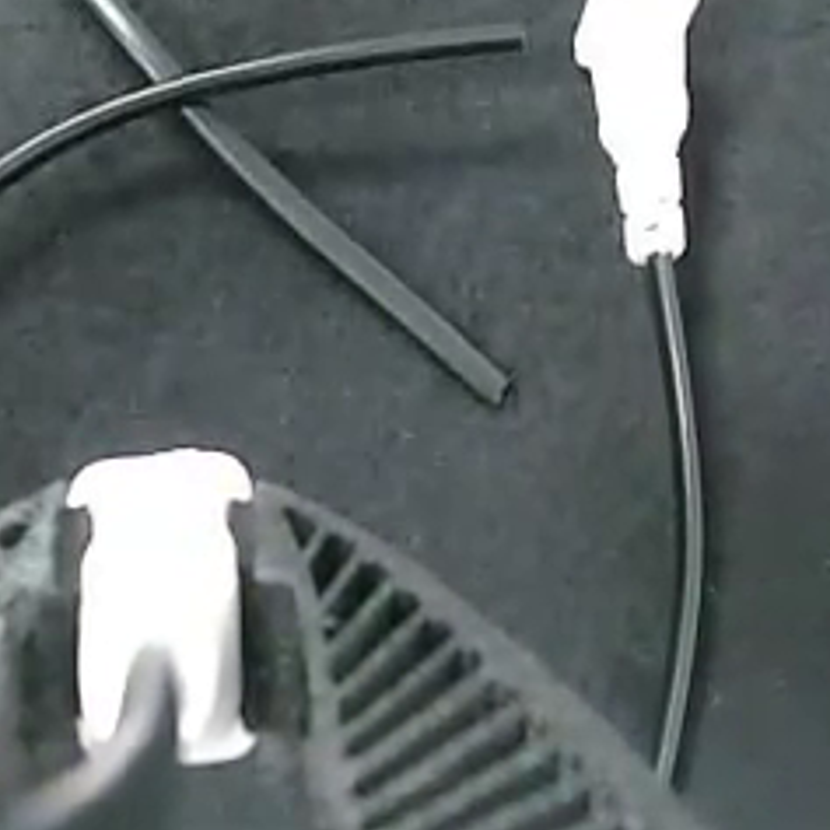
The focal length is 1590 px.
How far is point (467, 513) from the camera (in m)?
0.223
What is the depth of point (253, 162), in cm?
23.7
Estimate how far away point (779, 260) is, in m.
0.229
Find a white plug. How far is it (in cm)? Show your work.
Pixel: (632, 40)
Edge pixels: (591, 73), (689, 79)
Size in the image = sqrt((689 - 591)^2 + (79 - 73)^2) = 98 px
Real size ≈ 1.4 cm
Distance from the camera = focal length * real size / size in the image = 1590 * 1.4 / 98 = 22.7 cm
